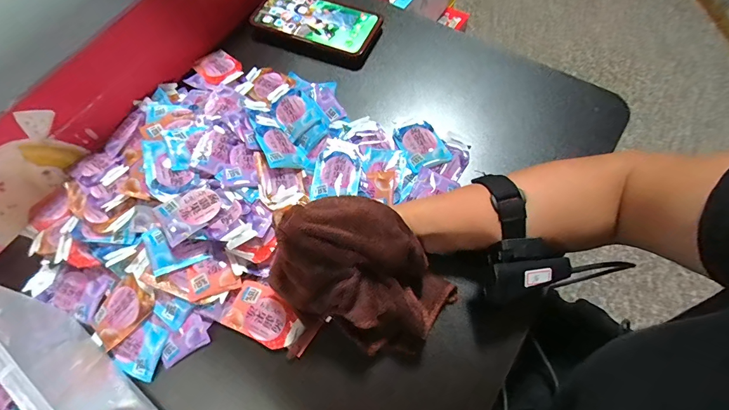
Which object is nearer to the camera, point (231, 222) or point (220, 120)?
point (231, 222)

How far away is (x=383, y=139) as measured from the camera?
1.349ft

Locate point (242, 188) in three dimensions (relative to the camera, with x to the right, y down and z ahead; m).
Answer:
(-0.124, -0.017, 0.362)

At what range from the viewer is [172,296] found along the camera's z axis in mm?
334

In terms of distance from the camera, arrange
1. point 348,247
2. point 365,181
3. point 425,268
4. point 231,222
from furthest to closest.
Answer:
point 365,181 → point 231,222 → point 425,268 → point 348,247

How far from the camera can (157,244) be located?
334 millimetres

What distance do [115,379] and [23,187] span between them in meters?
0.233

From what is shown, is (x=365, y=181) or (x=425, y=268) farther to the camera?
(x=365, y=181)

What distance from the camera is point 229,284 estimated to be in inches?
13.36

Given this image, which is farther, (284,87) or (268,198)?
(284,87)

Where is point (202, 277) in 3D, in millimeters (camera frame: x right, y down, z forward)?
(-155, 69, 337)

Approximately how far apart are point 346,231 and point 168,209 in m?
0.191

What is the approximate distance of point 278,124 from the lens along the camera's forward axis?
1.361ft

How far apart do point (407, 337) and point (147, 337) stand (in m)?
0.244

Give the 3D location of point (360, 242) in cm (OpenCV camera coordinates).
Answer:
(-0.3, 2.8, 26.4)

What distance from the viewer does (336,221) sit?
260mm

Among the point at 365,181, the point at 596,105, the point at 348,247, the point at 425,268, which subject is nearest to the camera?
the point at 348,247

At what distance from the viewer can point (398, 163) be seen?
0.383 metres

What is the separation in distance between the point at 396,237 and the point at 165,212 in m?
0.222

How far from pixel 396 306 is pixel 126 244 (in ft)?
0.886

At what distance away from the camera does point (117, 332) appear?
1.092ft

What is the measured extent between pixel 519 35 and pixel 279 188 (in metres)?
2.017

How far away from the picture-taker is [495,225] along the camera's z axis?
0.304m
